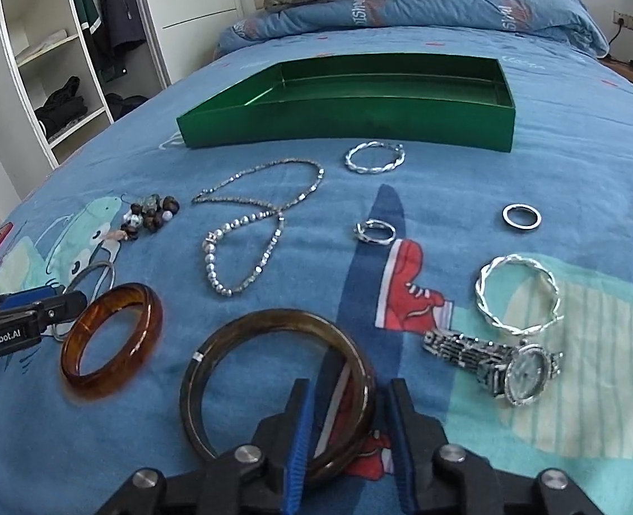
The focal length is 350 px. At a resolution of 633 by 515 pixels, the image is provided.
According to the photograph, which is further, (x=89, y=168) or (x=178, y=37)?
(x=178, y=37)

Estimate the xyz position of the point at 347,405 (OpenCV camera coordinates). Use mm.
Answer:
(10, 52, 113)

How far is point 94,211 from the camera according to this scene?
0.295 meters

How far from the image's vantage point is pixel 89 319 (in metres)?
0.177

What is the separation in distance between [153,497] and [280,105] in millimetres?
266

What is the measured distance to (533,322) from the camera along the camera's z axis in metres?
0.118

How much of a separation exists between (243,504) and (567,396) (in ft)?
0.372

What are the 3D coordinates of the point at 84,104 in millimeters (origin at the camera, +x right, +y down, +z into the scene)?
(-1016, -690, 1139)

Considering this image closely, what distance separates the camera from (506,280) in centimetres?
13.4

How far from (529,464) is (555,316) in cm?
6.4

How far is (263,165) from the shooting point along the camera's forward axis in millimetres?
251

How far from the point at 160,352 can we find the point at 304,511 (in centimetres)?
10.1

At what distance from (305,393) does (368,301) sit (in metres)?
0.051

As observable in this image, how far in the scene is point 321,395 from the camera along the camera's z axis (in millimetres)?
118

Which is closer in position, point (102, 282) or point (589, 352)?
point (589, 352)

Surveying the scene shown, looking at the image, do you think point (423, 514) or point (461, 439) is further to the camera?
point (461, 439)

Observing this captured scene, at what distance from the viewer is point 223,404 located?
0.404 feet

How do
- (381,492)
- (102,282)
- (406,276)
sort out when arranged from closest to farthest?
1. (381,492)
2. (406,276)
3. (102,282)

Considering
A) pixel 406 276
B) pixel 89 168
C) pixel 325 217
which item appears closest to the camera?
pixel 406 276

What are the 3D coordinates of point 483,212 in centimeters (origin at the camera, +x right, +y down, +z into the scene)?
(8.8, -2.6, 16.6)

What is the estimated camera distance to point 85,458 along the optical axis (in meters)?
0.114

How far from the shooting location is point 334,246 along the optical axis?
16.8cm

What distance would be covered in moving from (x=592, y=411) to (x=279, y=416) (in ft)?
0.365
